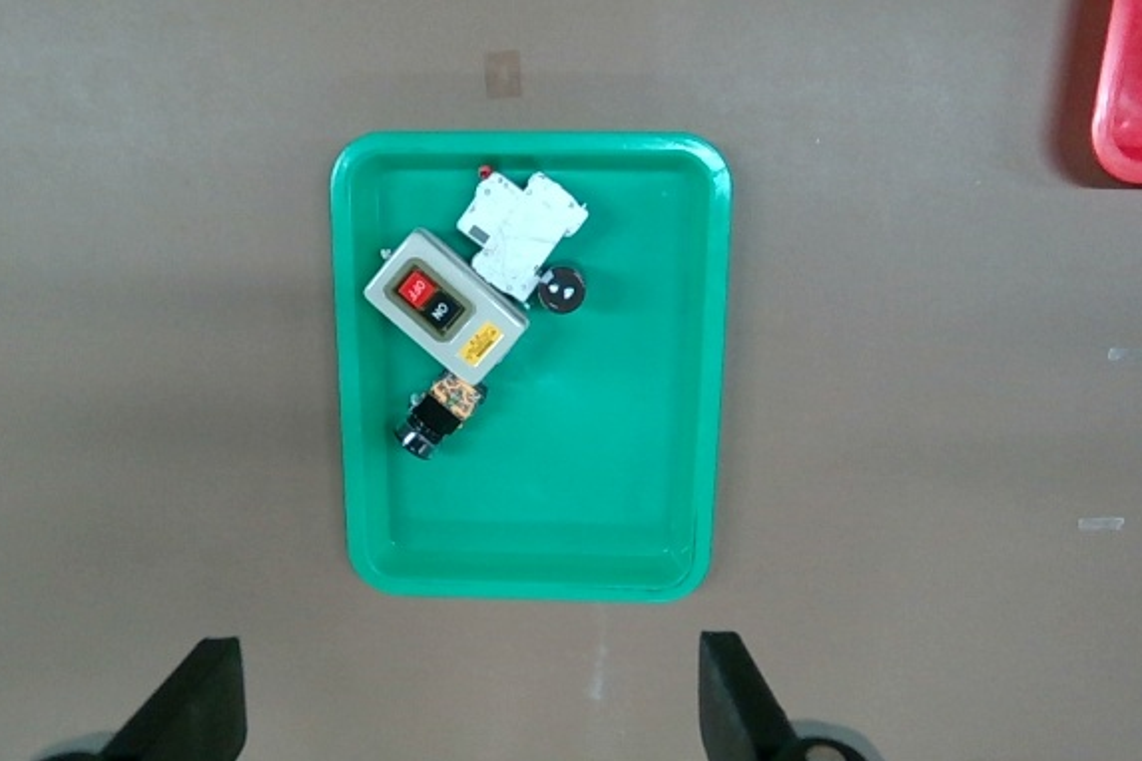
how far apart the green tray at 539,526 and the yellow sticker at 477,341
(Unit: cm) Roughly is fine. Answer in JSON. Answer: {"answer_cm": 17}
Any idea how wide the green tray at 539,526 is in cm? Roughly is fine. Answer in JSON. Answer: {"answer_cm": 26}
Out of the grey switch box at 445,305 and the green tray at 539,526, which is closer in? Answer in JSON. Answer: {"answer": "grey switch box"}
